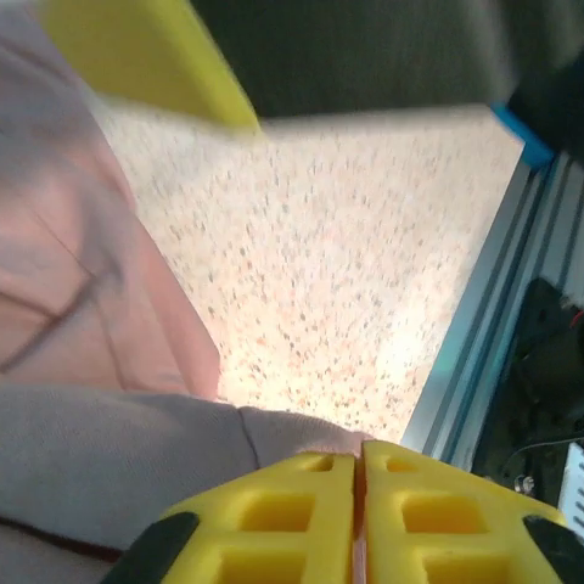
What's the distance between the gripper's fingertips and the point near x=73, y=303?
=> 17 cm
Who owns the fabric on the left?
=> Can't tell from the photo
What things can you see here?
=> Yellow gripper jaws, pinkish-grey fabric, speckled surface, metal rail
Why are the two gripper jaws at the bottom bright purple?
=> The gripper jaws at the bottom are yellow, not purple.
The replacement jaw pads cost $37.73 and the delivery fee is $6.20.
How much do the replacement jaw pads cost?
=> The replacement jaw pads cost $37.73.
